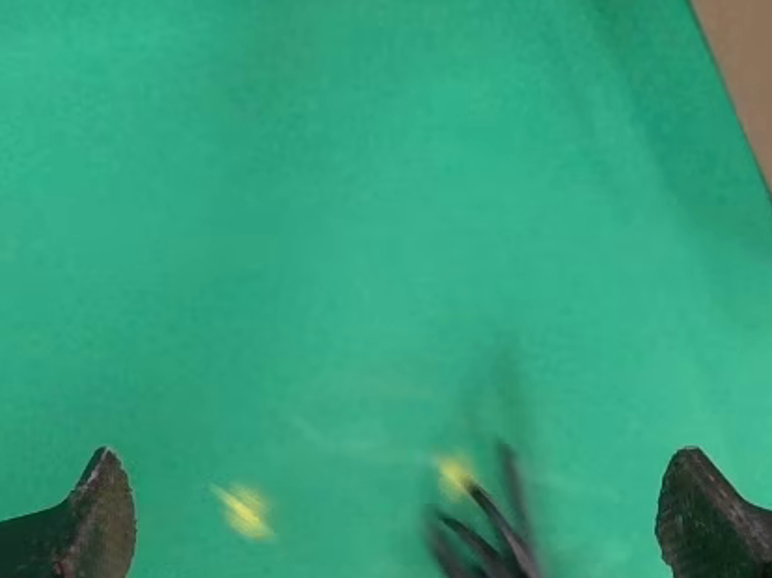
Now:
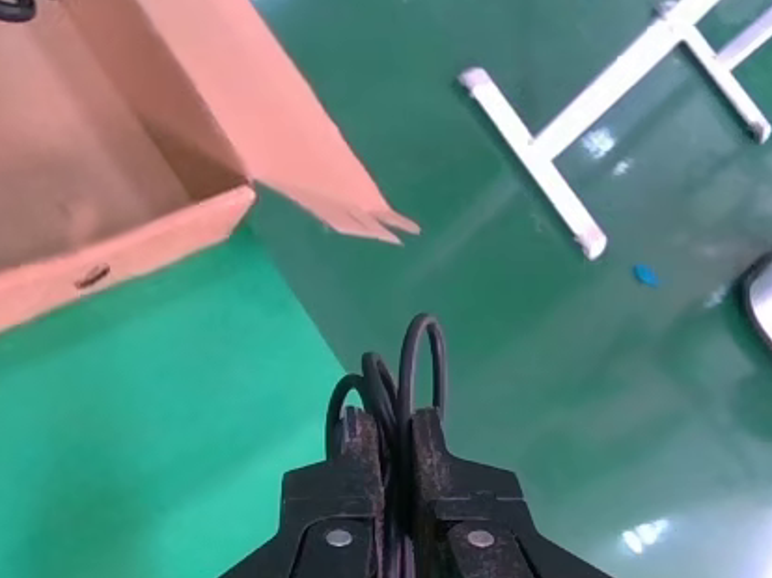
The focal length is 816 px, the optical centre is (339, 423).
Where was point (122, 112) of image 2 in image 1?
out of view
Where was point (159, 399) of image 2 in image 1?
out of view
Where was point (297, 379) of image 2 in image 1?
out of view
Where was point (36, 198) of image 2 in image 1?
out of view
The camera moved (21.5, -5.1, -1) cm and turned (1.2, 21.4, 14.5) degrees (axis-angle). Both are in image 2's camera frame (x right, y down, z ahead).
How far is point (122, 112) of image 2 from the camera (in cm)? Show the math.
In image 1: out of view, so can't triangulate
Estimated depth ≈ 43.3 cm
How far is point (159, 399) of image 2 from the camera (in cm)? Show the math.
In image 1: out of view, so can't triangulate
Estimated depth ≈ 39.3 cm
